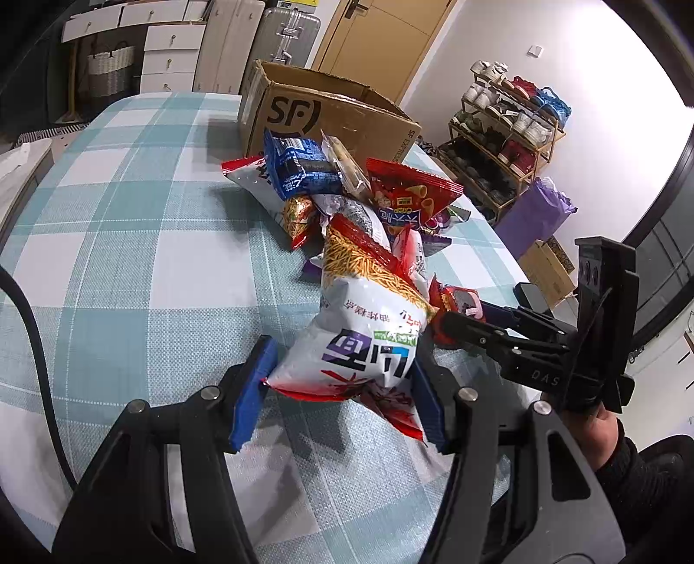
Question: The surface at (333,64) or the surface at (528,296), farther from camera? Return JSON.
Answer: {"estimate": "surface at (333,64)"}

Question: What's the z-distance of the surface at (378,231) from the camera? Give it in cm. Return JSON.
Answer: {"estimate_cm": 23.7}

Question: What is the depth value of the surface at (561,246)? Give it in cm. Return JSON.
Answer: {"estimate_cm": 143.5}

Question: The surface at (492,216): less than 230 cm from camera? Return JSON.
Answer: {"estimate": true}

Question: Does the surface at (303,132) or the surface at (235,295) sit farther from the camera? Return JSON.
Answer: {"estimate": "surface at (303,132)"}

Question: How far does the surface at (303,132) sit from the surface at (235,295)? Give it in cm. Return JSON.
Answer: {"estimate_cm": 24.0}

